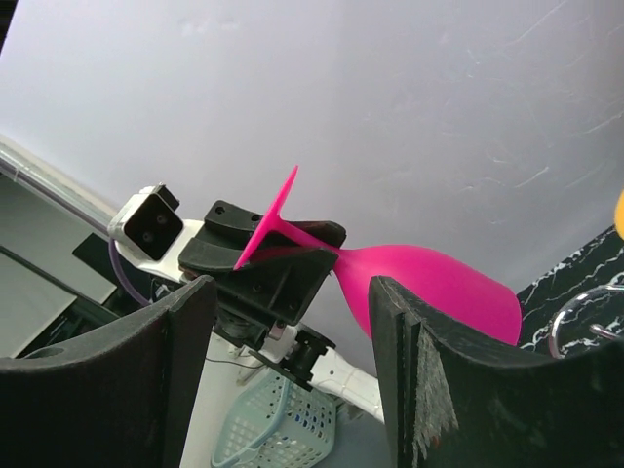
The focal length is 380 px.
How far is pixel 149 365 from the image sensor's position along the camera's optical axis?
8.4 centimetres

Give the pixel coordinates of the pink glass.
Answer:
(429, 288)

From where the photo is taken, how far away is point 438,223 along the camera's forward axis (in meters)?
0.685

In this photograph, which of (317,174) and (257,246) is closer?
(257,246)

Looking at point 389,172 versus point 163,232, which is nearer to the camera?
point 163,232

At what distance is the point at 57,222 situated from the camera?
2784 mm

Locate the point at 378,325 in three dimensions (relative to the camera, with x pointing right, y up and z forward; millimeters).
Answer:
(22, -30, 130)

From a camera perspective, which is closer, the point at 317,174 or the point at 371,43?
the point at 371,43

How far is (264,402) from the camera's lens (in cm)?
105.7

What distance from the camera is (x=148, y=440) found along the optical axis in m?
0.084

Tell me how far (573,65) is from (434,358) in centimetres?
65.1

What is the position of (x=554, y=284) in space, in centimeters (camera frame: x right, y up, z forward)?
(40.9, -7.9, 64.3)

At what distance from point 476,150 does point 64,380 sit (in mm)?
661

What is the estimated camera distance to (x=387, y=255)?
0.235m

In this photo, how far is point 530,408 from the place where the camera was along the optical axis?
5.1cm

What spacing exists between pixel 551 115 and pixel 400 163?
23.7 cm

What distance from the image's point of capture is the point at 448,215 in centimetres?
67.6

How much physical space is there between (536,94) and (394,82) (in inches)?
8.43
